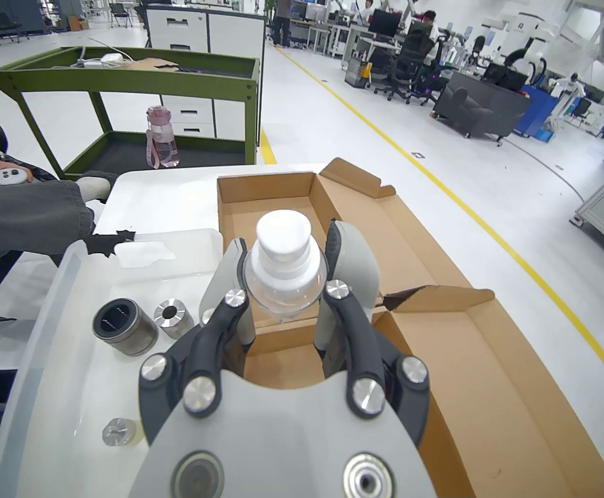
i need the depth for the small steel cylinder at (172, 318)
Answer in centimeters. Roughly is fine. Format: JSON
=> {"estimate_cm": 28}
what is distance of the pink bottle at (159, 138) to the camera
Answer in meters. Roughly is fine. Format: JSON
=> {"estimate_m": 0.83}
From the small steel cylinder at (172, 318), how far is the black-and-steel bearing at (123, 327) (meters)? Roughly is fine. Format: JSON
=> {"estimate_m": 0.05}
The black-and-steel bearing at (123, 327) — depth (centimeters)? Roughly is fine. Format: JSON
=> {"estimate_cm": 25}
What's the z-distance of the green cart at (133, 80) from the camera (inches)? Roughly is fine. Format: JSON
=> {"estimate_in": 21}
